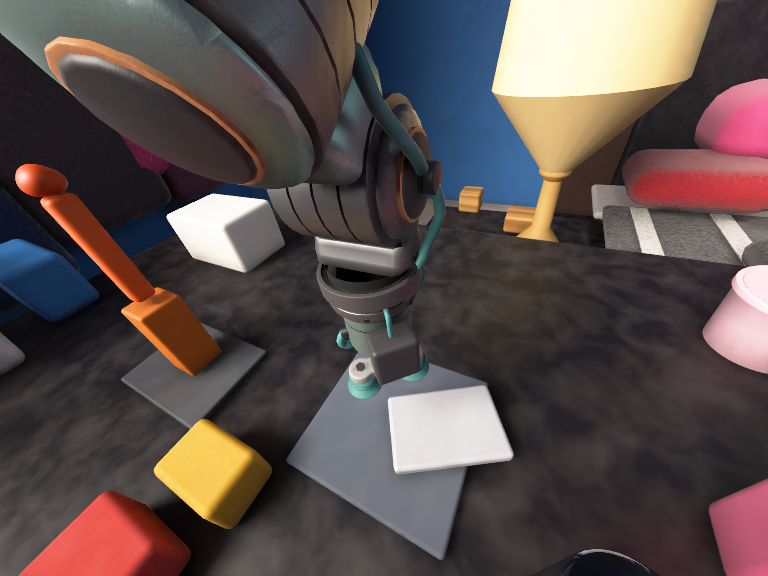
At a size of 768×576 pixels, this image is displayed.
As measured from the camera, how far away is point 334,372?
39.8cm

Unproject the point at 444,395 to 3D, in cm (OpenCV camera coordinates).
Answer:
(7.1, 12.5, 32.8)

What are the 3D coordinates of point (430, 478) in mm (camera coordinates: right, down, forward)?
(46, 189, 279)

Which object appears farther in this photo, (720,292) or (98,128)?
(98,128)

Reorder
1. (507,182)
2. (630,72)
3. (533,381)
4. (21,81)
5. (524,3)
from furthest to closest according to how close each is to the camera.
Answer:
(507,182) > (21,81) > (524,3) > (630,72) > (533,381)

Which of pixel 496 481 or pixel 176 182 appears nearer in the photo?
pixel 496 481

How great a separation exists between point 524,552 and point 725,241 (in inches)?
43.77

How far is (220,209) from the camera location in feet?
1.987

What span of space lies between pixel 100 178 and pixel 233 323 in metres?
0.843

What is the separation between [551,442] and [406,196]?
0.318 m

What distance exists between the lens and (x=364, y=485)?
281 millimetres

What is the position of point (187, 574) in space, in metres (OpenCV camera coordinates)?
(-0.176, 0.257, 0.252)

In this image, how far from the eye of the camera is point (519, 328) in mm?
420

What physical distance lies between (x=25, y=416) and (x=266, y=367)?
343 millimetres

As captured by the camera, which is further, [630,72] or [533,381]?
[630,72]

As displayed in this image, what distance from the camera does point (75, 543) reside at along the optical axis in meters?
0.230

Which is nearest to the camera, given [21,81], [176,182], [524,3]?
[524,3]

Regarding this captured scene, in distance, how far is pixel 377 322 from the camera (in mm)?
183

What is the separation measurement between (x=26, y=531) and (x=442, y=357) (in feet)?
1.611

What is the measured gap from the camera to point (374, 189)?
11.8 cm

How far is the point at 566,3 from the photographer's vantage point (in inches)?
17.91

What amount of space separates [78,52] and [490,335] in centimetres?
43.7

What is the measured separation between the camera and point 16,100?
0.720 m
